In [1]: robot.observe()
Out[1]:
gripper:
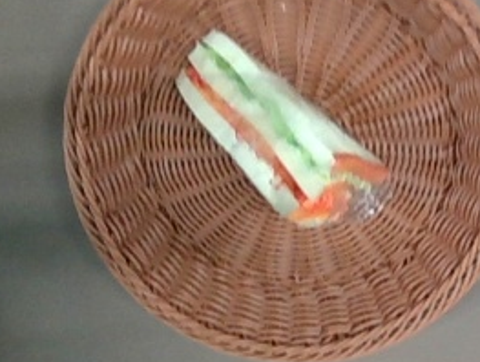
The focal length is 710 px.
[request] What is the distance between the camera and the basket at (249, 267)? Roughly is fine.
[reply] 53 centimeters
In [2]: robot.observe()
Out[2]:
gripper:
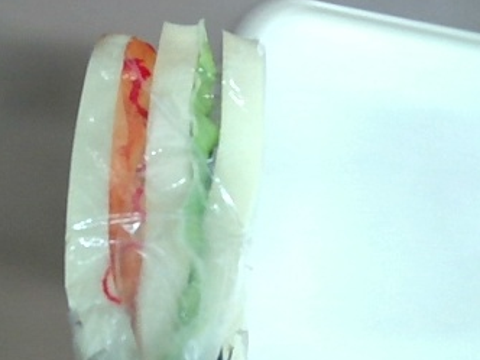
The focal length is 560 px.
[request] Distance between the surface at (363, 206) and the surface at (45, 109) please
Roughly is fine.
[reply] 21 centimeters
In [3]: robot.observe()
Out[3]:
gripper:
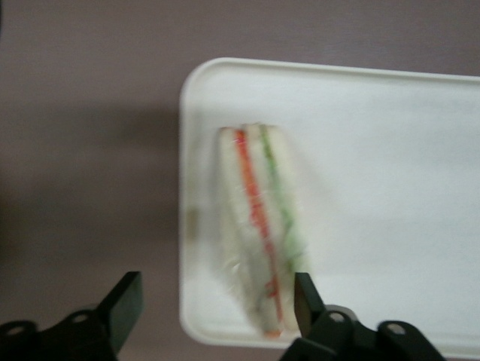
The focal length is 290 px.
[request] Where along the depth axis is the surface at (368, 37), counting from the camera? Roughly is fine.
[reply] 22 centimeters
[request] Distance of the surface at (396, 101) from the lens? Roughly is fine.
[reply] 24 centimeters
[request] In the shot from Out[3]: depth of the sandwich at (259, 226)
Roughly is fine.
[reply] 19 centimeters
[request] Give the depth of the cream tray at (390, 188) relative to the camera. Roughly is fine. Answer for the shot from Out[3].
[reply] 25 centimeters
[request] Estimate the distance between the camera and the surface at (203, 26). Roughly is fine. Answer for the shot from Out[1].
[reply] 49 centimeters
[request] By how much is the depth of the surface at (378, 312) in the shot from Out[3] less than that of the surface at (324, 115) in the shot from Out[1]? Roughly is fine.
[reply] 15 centimeters
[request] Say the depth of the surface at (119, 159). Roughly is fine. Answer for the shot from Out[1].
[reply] 51 centimeters
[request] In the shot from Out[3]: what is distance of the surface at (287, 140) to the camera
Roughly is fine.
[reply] 25 centimeters
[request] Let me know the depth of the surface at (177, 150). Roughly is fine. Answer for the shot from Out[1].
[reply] 51 centimeters
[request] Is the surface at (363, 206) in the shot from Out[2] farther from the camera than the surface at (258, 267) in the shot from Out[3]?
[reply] yes
